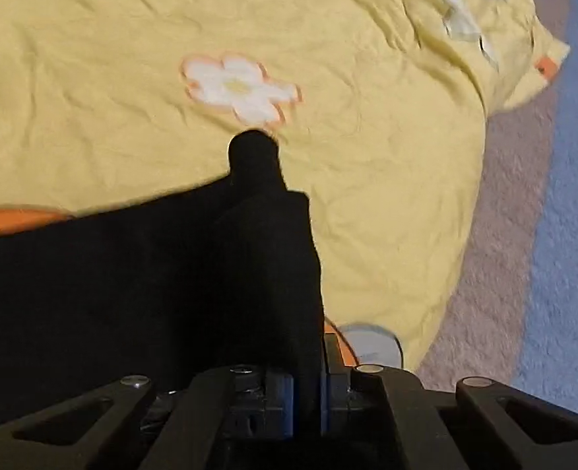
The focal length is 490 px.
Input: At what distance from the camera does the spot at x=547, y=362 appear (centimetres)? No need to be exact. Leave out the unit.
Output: 29
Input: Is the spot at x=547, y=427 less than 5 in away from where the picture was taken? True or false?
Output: True
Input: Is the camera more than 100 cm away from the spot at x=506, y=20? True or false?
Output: False
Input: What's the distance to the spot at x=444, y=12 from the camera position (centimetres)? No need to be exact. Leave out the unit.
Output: 41
